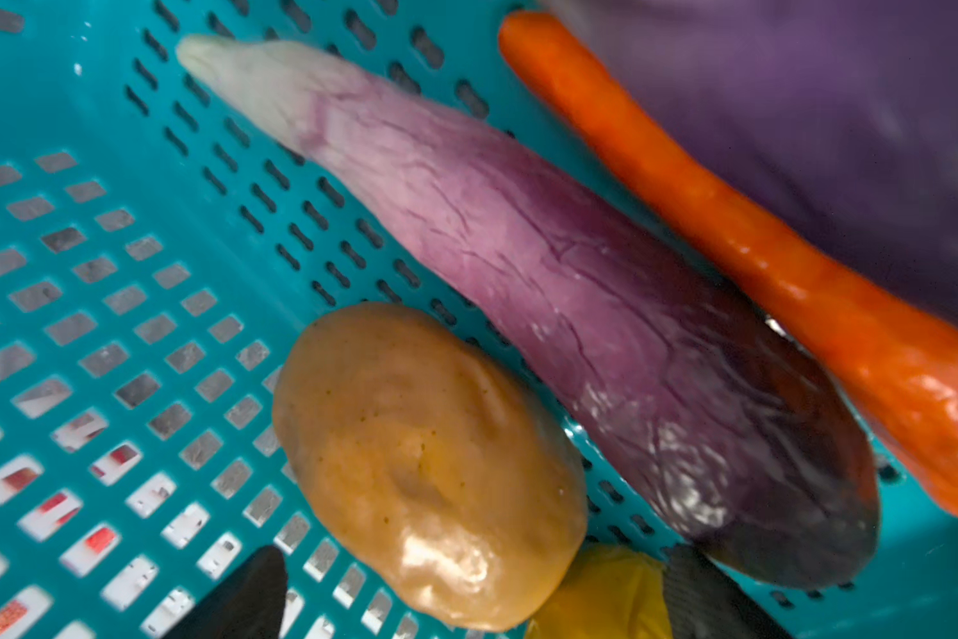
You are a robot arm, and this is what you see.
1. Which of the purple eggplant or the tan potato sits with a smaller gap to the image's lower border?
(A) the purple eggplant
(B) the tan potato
B
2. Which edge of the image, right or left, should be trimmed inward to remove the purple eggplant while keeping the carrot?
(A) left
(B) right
A
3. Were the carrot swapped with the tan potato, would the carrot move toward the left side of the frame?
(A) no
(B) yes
B
